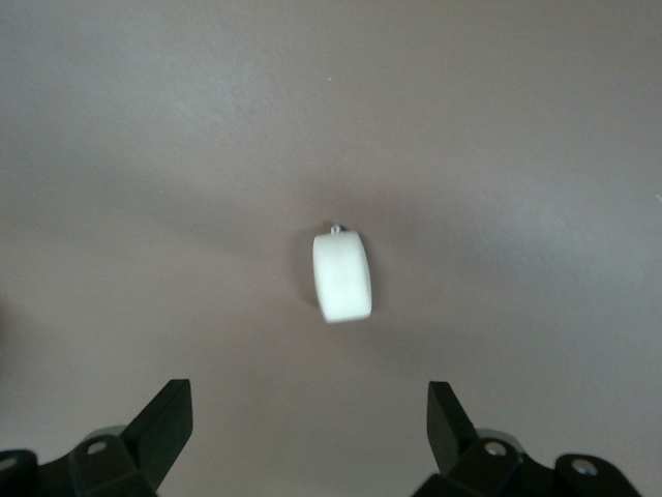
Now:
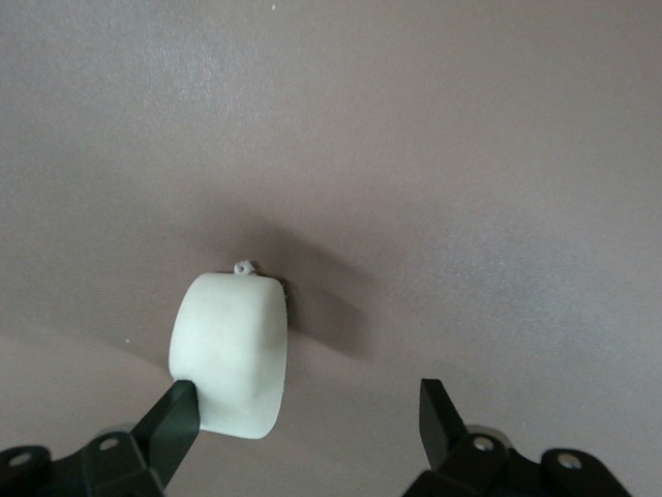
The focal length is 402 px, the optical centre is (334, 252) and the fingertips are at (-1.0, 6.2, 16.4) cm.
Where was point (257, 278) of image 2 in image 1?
[346, 233]
